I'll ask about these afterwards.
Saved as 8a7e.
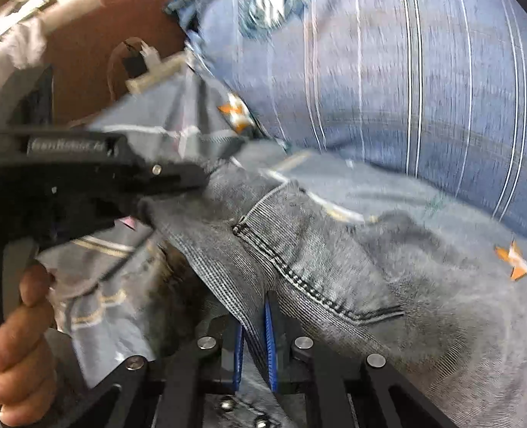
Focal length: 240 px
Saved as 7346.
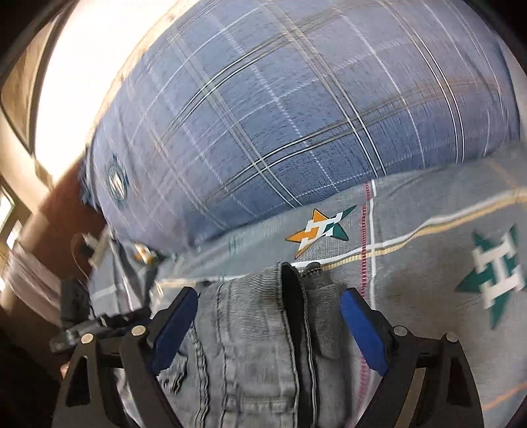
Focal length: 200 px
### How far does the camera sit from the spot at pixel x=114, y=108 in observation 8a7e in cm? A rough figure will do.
Around 39 centimetres.

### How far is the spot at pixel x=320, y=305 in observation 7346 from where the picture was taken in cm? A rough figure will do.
I'd estimate 17 centimetres.

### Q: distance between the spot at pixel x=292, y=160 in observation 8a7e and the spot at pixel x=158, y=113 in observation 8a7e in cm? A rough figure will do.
26 centimetres or so.

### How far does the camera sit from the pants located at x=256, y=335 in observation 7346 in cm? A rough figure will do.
Maybe 16 centimetres.

